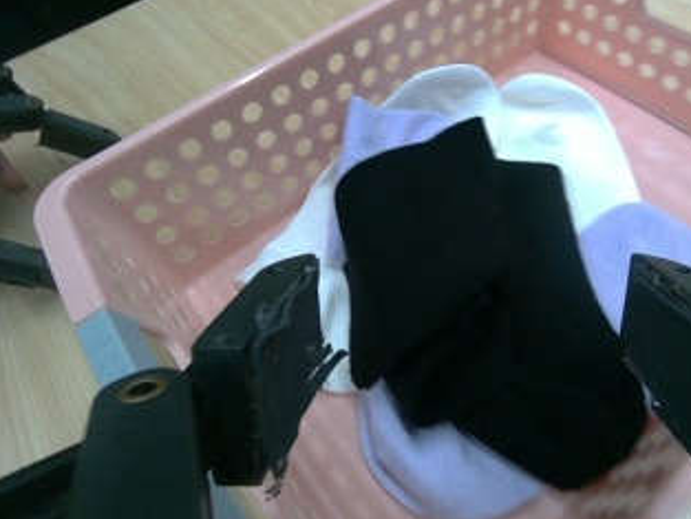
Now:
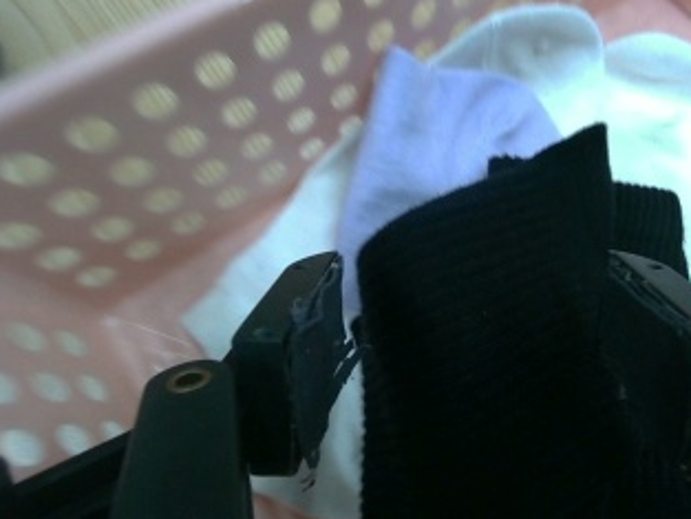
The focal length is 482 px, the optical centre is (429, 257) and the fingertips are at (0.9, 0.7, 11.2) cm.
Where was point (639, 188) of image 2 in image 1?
[529, 164]
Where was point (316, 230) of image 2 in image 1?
[321, 222]
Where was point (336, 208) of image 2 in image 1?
[332, 205]
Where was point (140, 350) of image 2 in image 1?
[209, 308]
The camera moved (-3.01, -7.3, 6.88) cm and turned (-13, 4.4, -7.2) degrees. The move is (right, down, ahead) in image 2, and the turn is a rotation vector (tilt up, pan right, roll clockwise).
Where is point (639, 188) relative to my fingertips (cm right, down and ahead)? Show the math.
In image 1: (529, 164)
Lens distortion: small
Corrected for the turn = (529, 164) rotated by (13, -4.4, 7.2) degrees = (515, 58)
Parallax in y = 58 − 188 = -130 px
Pixels from centre = 58 − 257 = -199 px
Depth = (focal length × move down − pixels from centre × move ahead) ÷ parallax = (482 × (-7.3) − (-199) × 6.88) ÷ (-130) = (-3518.6 − (-1369.12)) ÷ (-130) = -2149.48 ÷ (-130) = 16.5 cm
Right of the camera = (x − centre x) × depth ÷ focal length = (639 − 429) × 16.5 ÷ 482 = 7.2 cm
Down from the camera = (y − centre y) × depth ÷ focal length = (188 − 257) × 16.5 ÷ 482 = -2.4 cm
Offset = (right, down, depth) − fingertips = (7.2, -2.4, 16.5) − (0.9, 0.7, 11.2) = (6.3, -3.1, 5.3) cm
Would the fingertips close on that exact spot? no
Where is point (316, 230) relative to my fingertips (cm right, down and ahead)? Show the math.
In image 1: (321, 222)
Lens distortion: small
Corrected for the turn = (321, 222) rotated by (13, -4.4, 7.2) degrees = (288, 90)
Parallax in y = 90 − 230 = -140 px
Pixels from centre = 90 − 257 = -167 px
Depth = (focal length × move down − pixels from centre × move ahead) ÷ parallax = (482 × (-7.3) − (-167) × 6.88) ÷ (-140) = (-3518.6 − (-1148.96)) ÷ (-140) = -2369.64 ÷ (-140) = 16.9 cm
Right of the camera = (x − centre x) × depth ÷ focal length = (316 − 429) × 16.9 ÷ 482 = -4.0 cm
Down from the camera = (y − centre y) × depth ÷ focal length = (230 − 257) × 16.9 ÷ 482 = -0.9 cm
Offset = (right, down, depth) − fingertips = (-4.0, -0.9, 16.9) − (0.9, 0.7, 11.2) = (-4.9, -1.6, 5.7) cm
Would the fingertips close on that exact spot? no
